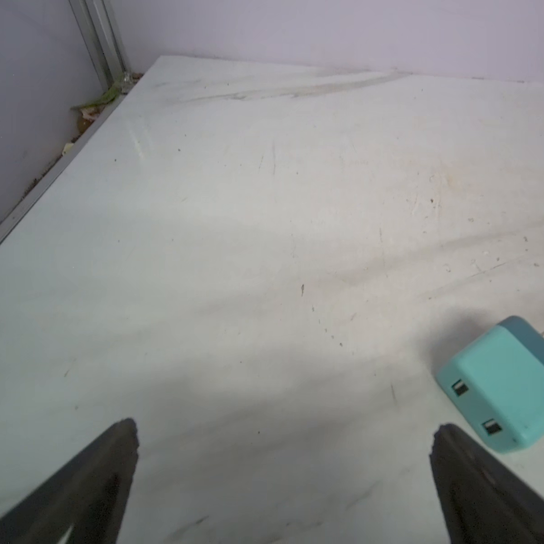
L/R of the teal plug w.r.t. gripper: right
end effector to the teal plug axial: 3 centimeters
